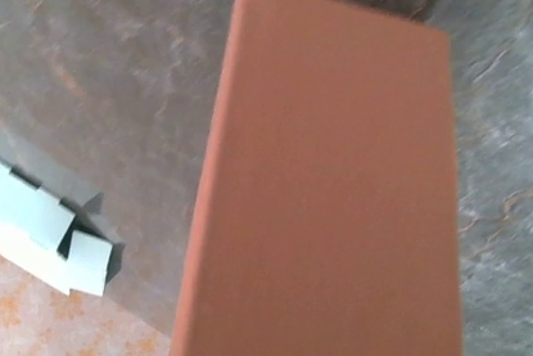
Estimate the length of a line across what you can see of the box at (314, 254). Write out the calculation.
True span ≈ 3.9 cm
Opposite edges: (188, 252), (458, 258)
Span in pixels = √((458 − 188)² + (258 − 252)²) = 270 px
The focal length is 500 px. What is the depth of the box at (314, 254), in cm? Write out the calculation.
Depth = focal length × true span ÷ span in pixels = 500 × 3.9 ÷ 270 = 7.2 cm
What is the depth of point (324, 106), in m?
0.08
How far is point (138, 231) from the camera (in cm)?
35.9
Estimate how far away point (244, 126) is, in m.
0.07
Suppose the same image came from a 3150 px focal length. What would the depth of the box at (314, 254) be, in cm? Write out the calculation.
Depth = focal length × true span ÷ span in pixels = 3150 × 3.9 ÷ 270 = 45.5 cm
